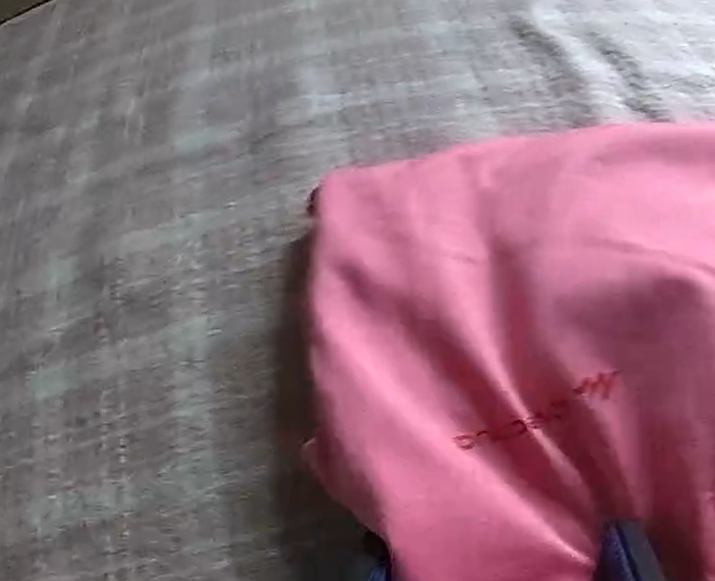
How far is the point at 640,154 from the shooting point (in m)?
0.144

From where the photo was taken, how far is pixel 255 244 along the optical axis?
0.179 metres

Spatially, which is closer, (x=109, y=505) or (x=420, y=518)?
(x=420, y=518)

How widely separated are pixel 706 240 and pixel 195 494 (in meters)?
0.136

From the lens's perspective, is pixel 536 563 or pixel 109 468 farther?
pixel 109 468

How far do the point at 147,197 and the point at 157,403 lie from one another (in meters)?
0.077

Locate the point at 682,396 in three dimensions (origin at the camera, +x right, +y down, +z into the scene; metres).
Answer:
(0.063, 0.020, 0.105)

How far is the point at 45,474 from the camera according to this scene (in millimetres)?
150

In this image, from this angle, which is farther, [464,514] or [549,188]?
[549,188]

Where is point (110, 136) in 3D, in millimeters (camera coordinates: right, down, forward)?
(-101, -62, 222)

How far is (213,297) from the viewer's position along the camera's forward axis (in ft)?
0.560

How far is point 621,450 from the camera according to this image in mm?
106

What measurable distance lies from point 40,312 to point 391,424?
131 millimetres

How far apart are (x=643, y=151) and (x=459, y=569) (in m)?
0.114

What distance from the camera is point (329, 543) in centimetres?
12.8

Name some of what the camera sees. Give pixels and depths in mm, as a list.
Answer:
- pink sweatshirt [667, 344]: 110 mm

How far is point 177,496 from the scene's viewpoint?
0.141m

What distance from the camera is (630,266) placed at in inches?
4.69
